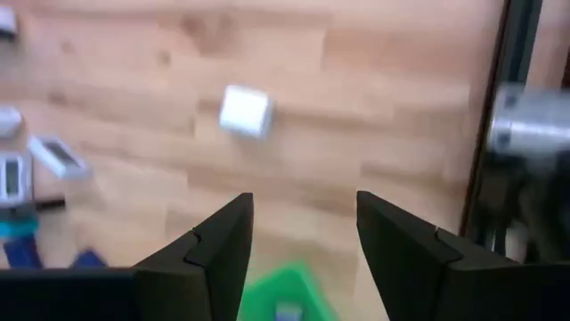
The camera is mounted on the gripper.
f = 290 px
(1) Please state the horizontal and vertical adjustment that aligns the gripper's axis with the green tray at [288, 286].
A: 1 cm to the left; 17 cm up
B: 1 cm to the left; 17 cm down
Solution: B
(2) What distance is the green tray from the camera at?
A: 30 cm
B: 55 cm
Solution: A
